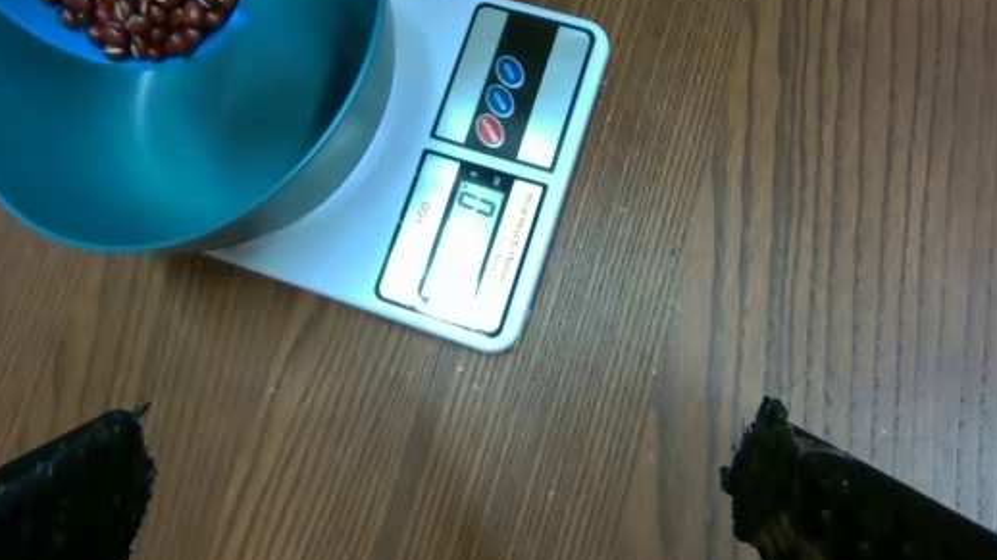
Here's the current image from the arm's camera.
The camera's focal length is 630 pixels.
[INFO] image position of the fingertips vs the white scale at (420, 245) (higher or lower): lower
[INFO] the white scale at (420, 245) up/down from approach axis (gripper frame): 2.0 inches down
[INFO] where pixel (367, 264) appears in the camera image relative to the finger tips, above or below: above
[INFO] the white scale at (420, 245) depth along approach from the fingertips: 6.4 inches
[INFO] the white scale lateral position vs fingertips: 0.5 inches to the left
